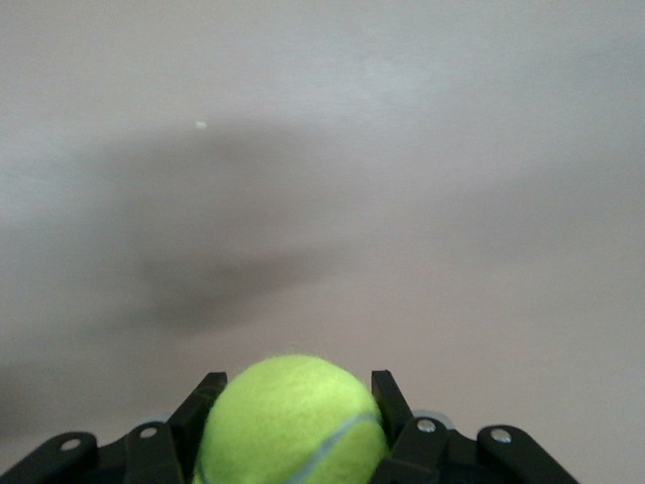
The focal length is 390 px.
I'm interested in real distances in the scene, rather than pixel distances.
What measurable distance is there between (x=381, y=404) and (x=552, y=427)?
0.406 meters

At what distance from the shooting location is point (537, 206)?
0.354 m

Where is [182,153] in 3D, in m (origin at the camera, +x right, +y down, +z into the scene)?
(-0.114, -0.072, 0.311)

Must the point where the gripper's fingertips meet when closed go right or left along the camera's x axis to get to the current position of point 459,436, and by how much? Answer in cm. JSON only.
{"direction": "right", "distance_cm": 5.0}

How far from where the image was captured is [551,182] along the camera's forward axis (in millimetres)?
348

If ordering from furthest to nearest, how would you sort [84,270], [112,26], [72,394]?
[72,394] > [84,270] > [112,26]

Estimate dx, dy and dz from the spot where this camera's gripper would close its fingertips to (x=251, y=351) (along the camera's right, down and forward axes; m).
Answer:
(-0.058, 0.042, 0.203)

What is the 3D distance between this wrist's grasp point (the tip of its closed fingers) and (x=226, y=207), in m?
0.200

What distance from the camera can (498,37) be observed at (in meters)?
0.309

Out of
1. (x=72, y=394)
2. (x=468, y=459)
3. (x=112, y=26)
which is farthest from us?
(x=72, y=394)

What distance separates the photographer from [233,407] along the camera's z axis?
0.119 m

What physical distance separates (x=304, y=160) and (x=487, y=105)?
0.523 ft

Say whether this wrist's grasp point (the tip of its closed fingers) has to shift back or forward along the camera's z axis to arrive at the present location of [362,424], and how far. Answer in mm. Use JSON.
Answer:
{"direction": "back", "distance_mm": 47}

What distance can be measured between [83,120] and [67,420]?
280 millimetres

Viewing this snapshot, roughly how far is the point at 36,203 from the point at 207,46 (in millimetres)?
185

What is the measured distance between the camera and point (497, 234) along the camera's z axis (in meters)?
0.358

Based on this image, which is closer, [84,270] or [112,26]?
[112,26]

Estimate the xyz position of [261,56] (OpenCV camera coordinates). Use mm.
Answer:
(-48, -143, 297)

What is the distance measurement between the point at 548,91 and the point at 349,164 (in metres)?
0.179

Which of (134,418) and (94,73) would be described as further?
(134,418)

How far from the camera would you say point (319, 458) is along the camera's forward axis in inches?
4.14

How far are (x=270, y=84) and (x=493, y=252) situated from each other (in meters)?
0.247

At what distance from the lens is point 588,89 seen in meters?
0.328

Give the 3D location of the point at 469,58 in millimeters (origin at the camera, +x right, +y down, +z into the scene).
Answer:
(116, -149, 312)

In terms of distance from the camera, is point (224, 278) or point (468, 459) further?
point (224, 278)

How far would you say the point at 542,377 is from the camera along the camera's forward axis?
41.0 cm

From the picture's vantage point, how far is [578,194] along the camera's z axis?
0.355 m
